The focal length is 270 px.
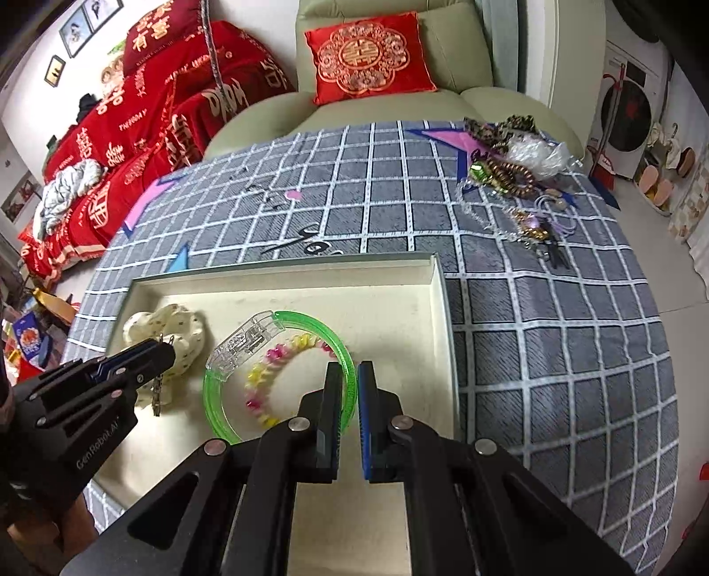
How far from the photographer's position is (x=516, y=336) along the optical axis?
0.163m

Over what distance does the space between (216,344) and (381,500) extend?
16.5cm

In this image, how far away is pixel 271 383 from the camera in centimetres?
17.5

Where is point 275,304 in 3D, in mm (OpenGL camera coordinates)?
(-56, -1, -208)

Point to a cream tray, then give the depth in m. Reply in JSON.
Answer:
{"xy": [288, 288], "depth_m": 0.211}

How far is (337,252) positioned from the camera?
0.749 ft

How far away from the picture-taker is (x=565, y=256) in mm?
187

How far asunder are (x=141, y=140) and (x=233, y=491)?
1.892 metres

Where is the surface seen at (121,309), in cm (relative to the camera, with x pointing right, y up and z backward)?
(-22.9, -0.6, -20.7)

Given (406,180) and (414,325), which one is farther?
(406,180)

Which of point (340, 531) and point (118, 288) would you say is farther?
point (118, 288)

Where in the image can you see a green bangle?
(310,324)

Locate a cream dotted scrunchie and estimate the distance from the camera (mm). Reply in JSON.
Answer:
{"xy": [177, 328], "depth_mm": 193}

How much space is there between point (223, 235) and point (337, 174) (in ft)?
0.479

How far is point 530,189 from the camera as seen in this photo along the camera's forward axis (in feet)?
0.721

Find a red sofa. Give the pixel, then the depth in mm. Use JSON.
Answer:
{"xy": [155, 111], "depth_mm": 965}

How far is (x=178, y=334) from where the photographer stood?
19.0cm

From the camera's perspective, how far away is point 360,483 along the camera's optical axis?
0.136 m

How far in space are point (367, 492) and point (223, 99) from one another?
1111 millimetres

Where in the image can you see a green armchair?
[399,67]

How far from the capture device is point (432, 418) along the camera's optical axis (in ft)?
0.485

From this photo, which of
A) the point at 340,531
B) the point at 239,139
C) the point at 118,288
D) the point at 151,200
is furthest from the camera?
the point at 239,139
